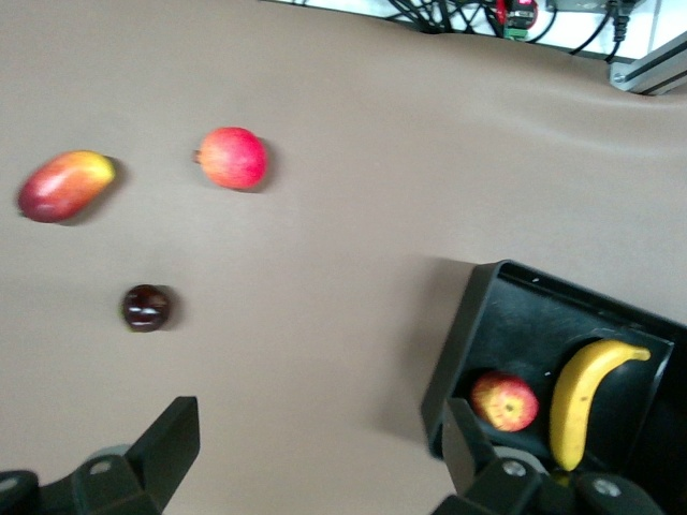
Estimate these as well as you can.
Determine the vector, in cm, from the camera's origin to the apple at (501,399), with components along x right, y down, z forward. (18.9, 16.8, 50.6)
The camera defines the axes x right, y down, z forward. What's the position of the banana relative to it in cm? (32.2, 12.4, 53.0)
